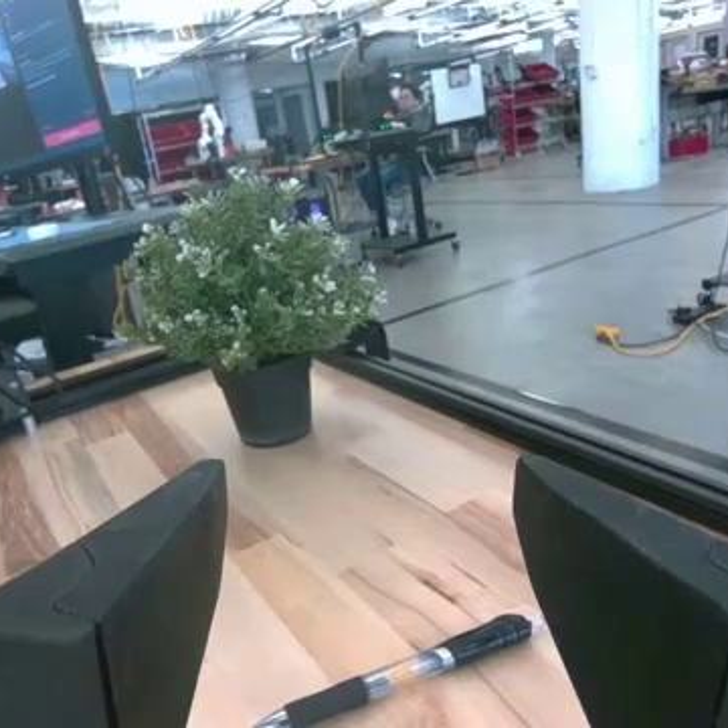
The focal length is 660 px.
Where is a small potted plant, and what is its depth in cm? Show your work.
Location: (257, 296)
Edge pixels: (198, 361), (329, 223)
Span in the image = √((329 - 198)² + (361 - 223)²) = 190 px
Real span ≈ 14.8 cm
Distance from the camera = focal length × real span / span in the image = 660 × 14.8 / 190 = 51.4 cm
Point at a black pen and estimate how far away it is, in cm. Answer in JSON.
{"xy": [510, 629], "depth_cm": 31.1}
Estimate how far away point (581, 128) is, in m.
5.097
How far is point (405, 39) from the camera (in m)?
4.904
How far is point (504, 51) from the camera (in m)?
5.114
